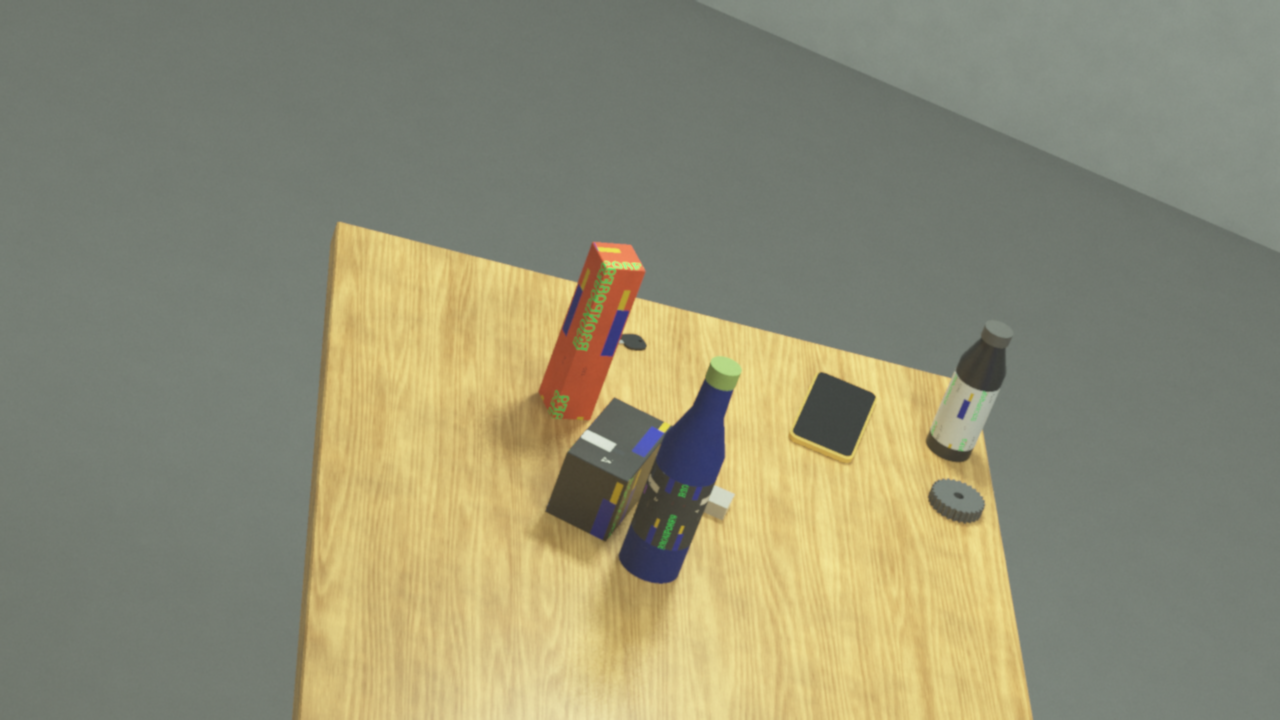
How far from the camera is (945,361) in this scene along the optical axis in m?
5.905

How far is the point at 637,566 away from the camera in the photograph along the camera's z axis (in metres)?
3.648

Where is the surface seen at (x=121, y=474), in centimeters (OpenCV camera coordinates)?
(-66.3, 14.6, 502.0)

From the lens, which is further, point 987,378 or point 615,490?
point 987,378

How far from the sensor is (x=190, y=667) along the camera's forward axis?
4.739m

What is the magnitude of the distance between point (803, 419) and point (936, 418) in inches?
5.56

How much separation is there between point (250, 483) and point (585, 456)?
1.503 m

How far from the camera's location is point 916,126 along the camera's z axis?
6513mm

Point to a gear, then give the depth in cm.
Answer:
[956, 500], 391.2 cm

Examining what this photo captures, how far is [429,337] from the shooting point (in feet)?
12.741

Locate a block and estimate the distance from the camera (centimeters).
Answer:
(719, 502), 377.4 centimeters

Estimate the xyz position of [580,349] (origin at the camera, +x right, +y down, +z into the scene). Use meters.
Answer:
(-0.057, -0.010, 3.789)

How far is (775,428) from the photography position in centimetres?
394.4

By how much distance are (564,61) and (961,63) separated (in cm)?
70.1

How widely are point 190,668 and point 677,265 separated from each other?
1399 millimetres

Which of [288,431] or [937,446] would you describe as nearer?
[937,446]

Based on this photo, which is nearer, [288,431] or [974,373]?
[974,373]

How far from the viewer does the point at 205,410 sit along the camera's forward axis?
519.6cm

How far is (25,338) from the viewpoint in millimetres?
5203
